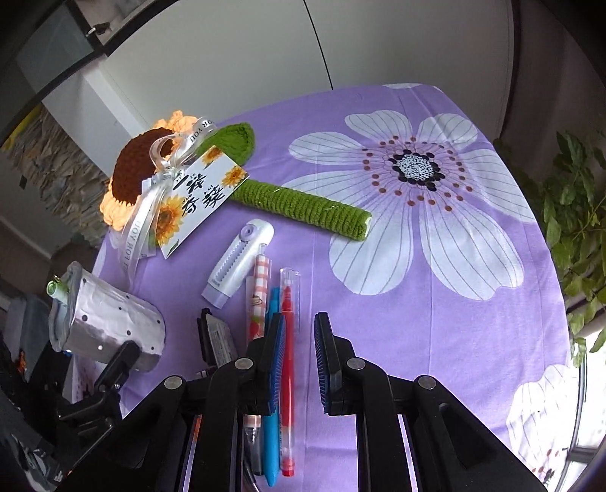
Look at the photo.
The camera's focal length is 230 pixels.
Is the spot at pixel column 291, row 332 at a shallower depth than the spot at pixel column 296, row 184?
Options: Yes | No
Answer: Yes
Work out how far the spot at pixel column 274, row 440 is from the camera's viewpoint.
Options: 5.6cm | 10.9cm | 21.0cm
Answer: 10.9cm
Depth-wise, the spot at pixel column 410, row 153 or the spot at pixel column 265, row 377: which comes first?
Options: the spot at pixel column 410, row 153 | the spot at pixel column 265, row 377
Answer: the spot at pixel column 265, row 377
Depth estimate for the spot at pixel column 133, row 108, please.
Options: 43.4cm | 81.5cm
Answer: 43.4cm
